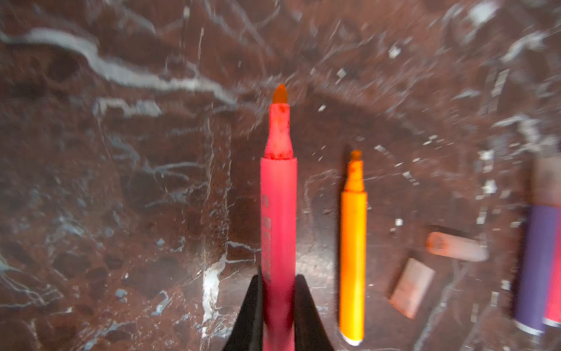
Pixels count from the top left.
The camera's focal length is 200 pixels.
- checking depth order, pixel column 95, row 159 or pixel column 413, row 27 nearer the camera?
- pixel column 95, row 159
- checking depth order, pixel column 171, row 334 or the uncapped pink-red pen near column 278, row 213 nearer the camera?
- the uncapped pink-red pen near column 278, row 213
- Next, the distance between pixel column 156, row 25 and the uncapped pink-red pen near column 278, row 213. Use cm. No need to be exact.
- approx. 13 centimetres
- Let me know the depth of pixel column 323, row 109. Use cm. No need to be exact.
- approx. 13 centimetres
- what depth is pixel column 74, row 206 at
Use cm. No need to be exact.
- approx. 12 centimetres
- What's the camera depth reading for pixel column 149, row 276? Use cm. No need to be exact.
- approx. 12 centimetres
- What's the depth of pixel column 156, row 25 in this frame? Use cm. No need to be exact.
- approx. 12 centimetres
